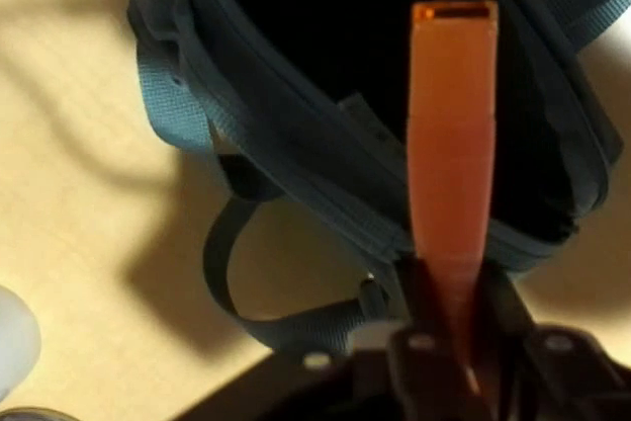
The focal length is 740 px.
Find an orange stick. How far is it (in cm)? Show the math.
Location: (454, 25)
Opposite edges: (410, 182), (491, 184)
Size in pixels = sqrt((491 - 410)^2 + (184 - 182)^2) = 81 px
Actual size ≈ 1.6 cm
Depth = focal length * actual size / size in pixels = 740 * 1.6 / 81 = 14.6 cm
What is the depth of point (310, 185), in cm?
27.0
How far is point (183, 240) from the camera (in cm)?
43.1
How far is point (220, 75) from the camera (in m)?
0.263
